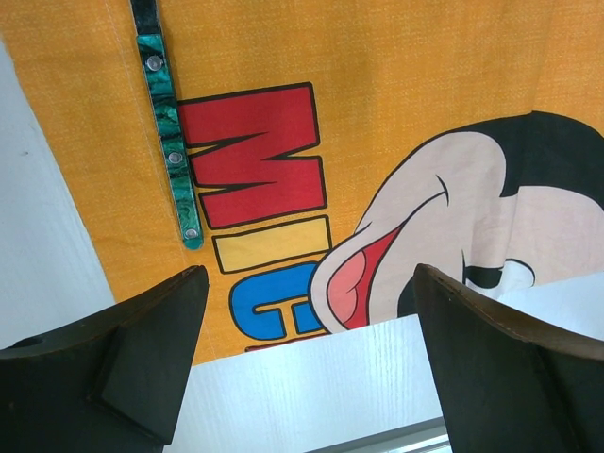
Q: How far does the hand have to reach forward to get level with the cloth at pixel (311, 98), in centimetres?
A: 10.1
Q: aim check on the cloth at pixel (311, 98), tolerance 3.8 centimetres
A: Yes.
